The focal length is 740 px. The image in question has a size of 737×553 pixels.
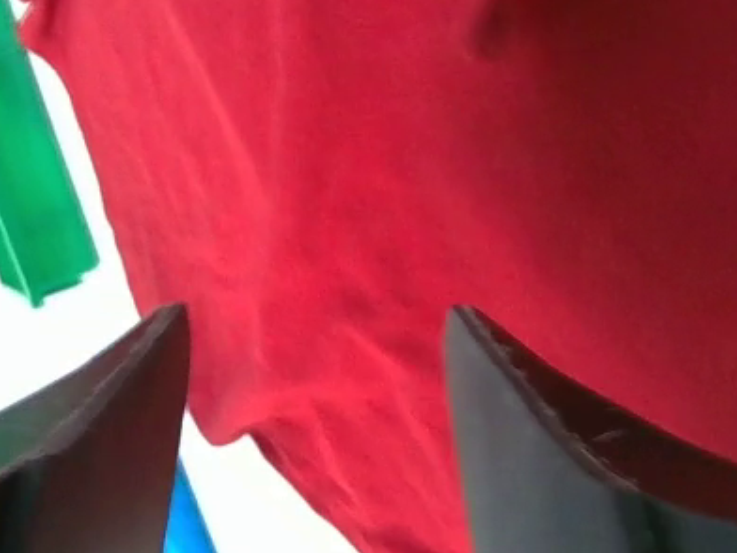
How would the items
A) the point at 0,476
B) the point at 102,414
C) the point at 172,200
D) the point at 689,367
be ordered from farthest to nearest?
the point at 172,200
the point at 689,367
the point at 102,414
the point at 0,476

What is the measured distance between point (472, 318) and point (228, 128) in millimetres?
164

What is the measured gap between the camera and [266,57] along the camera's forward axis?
234 millimetres

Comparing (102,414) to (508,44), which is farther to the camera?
(508,44)

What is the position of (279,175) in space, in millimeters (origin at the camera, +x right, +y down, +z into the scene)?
(-29, -32, 236)

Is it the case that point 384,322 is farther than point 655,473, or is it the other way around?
point 384,322

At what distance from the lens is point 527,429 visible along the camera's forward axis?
0.09m

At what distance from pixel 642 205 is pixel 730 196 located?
0.054 feet

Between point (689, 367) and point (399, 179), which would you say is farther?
point (399, 179)

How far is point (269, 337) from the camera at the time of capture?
274mm

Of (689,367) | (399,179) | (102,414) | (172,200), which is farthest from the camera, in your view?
(172,200)

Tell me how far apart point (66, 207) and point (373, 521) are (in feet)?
1.30

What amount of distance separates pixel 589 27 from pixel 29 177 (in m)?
0.51

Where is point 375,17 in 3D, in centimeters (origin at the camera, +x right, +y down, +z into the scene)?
(0.1, -6.3, 18.4)

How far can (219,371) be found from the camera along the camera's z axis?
348 mm

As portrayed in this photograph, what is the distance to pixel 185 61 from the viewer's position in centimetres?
27.9

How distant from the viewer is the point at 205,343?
0.35 meters

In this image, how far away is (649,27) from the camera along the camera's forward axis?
12.9 centimetres

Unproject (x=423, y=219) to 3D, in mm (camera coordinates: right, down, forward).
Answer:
(14, -14, 192)

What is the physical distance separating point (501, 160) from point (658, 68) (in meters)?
0.04

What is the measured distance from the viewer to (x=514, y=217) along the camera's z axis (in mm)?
165

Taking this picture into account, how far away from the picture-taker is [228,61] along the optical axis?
0.832 ft

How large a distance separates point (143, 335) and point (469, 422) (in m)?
0.06
